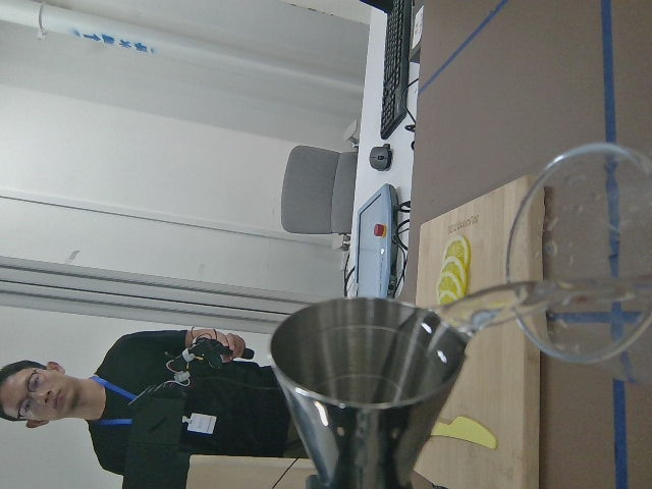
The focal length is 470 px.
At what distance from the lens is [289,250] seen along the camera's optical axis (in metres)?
2.71

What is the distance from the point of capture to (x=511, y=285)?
18.5 cm

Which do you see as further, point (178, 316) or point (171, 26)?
point (171, 26)

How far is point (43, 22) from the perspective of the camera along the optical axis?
2.30 m

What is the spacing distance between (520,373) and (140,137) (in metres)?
2.61

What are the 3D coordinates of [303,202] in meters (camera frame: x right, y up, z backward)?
(-0.113, 0.218, -2.297)

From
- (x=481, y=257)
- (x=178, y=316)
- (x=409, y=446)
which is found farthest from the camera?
(x=178, y=316)

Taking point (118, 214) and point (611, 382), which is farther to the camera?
point (118, 214)

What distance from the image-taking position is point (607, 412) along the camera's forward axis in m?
0.35

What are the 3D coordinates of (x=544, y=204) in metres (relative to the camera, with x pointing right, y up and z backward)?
(0.077, 0.015, -0.166)

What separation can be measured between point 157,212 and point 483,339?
236.8cm

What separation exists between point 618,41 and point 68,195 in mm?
2656

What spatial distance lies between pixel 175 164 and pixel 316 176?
0.86m

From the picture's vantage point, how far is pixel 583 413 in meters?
0.37

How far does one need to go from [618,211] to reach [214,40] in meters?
2.66

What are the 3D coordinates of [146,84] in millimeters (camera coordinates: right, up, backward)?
(-1017, 921, -2671)

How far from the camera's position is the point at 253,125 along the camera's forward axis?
2.78 meters

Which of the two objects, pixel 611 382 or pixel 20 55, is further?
pixel 20 55

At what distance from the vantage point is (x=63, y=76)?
258.4cm

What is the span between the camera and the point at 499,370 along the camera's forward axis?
456 mm

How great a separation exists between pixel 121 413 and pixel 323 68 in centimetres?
192.2

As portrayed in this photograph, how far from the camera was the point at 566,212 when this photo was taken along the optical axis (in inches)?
6.57

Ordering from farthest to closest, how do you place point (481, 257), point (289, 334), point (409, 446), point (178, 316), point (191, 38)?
point (191, 38) → point (178, 316) → point (481, 257) → point (289, 334) → point (409, 446)
